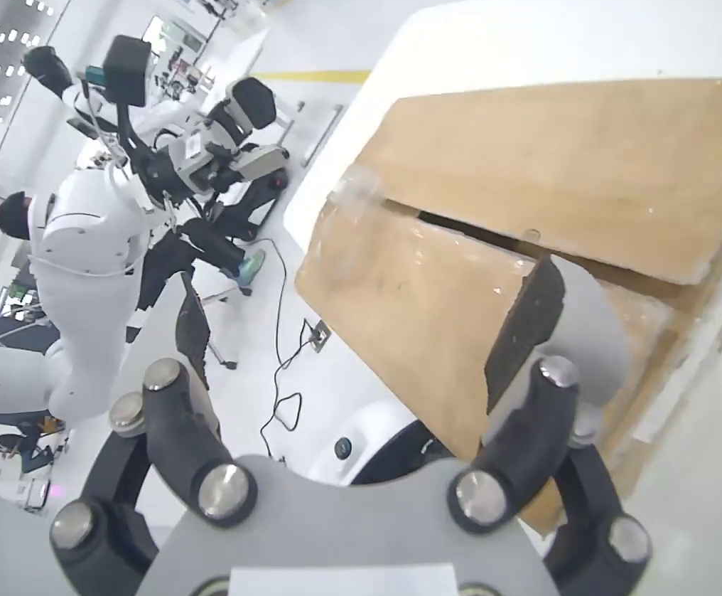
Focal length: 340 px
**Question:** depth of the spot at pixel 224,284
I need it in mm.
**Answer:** roughly 2459 mm

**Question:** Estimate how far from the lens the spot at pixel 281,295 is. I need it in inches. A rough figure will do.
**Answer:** roughly 77 in

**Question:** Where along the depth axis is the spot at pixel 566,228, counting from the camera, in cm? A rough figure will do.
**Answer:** roughly 18 cm

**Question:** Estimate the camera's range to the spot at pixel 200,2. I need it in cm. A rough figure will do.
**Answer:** roughly 477 cm

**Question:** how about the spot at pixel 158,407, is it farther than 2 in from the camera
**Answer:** yes

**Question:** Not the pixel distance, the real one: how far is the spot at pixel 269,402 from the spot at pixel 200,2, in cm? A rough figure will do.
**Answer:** roughly 640 cm

